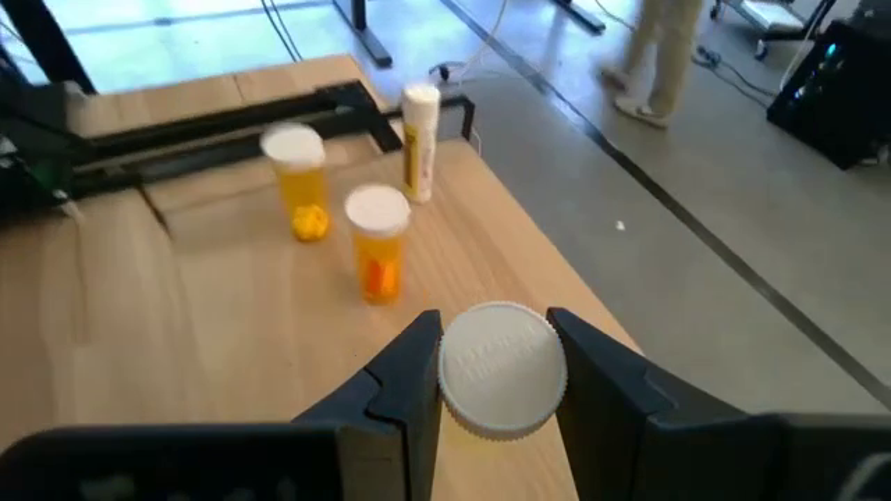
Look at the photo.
1. Edge to edge, how wide is the white-capped bottle, in inches? No need to be exact. Leave out the unit.
1
2. At what distance from the camera does the shelf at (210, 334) appear, in inches? No need to be exact. Leave out the unit.
8
3. If you stretched a string from the shelf straight to the white-capped bottle at (501, 375), how long would it be, in inches? No need to be exact. Leave out the unit.
7
